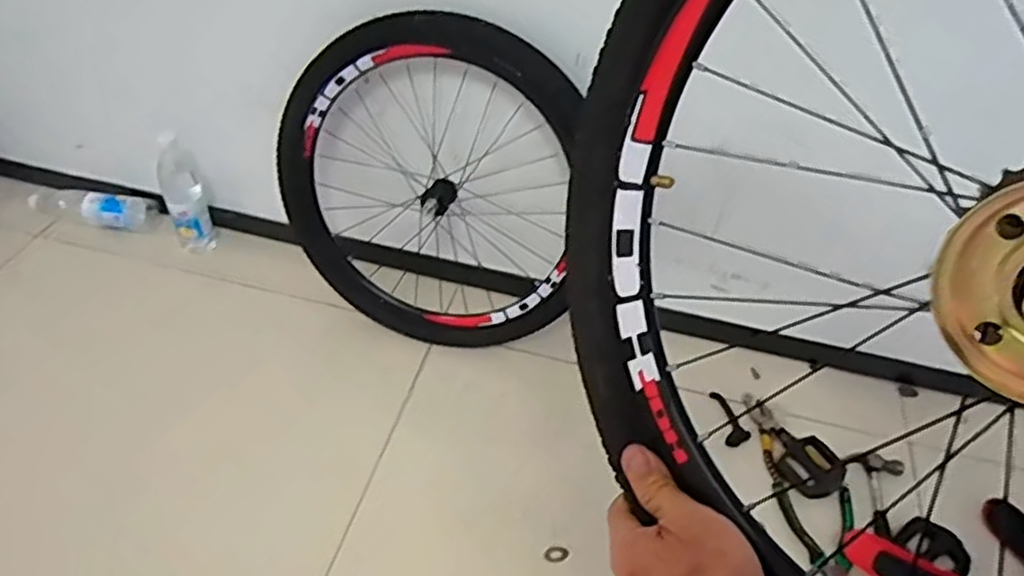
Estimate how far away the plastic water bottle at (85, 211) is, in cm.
131.4
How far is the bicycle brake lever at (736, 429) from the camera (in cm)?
114.1
